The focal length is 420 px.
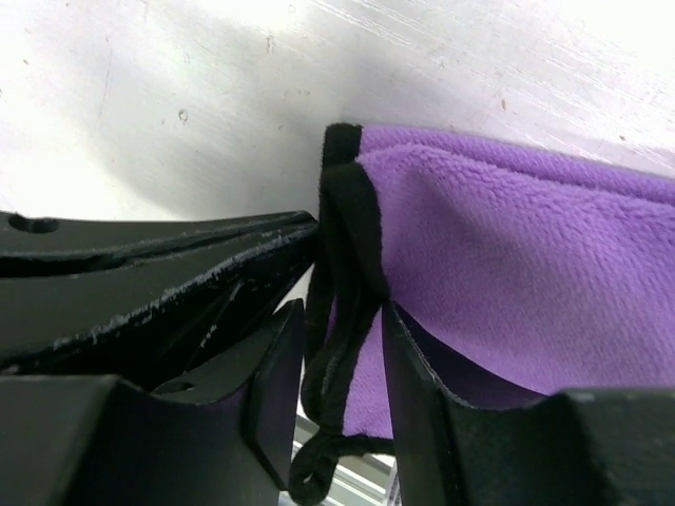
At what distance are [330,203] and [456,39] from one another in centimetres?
5.6

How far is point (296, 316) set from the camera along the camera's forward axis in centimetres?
12.8

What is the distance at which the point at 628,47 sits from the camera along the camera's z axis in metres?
0.099

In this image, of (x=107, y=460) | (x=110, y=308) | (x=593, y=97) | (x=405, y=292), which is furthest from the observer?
(x=405, y=292)

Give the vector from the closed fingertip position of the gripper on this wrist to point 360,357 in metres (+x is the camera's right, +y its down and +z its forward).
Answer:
(0.007, 0.021, 0.016)

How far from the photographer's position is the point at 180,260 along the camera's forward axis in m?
0.100

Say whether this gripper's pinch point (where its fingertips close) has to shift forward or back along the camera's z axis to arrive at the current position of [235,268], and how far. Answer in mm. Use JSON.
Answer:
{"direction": "back", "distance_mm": 40}

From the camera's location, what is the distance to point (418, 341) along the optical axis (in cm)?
10.1

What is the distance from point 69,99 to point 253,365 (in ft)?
0.503

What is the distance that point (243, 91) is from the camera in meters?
0.140

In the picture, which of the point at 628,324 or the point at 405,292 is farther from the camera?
the point at 405,292

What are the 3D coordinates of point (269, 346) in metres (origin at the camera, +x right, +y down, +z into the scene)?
(-0.018, 0.020, 0.097)

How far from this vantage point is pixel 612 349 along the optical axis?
118 mm

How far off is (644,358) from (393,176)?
0.087m

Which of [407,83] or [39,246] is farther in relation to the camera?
[407,83]

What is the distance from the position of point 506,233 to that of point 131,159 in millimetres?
154

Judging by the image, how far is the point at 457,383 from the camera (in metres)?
0.075

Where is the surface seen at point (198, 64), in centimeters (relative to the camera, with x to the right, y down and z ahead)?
(-5.0, -6.6, 14.0)

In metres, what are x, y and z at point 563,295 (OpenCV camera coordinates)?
(0.061, 0.010, 0.116)

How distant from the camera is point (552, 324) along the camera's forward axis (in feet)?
0.405

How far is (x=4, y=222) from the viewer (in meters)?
0.087

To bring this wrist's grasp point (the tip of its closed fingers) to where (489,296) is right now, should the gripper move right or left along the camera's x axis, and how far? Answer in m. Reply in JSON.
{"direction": "right", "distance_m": 0.046}

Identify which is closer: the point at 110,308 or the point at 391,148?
the point at 110,308

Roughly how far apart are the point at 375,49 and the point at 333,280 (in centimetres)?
7.3

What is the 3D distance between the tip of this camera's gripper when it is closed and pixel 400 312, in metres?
0.029

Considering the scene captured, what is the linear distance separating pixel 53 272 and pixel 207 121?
0.086m

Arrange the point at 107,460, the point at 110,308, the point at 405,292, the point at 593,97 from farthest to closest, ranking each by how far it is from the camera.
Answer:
the point at 405,292, the point at 593,97, the point at 110,308, the point at 107,460
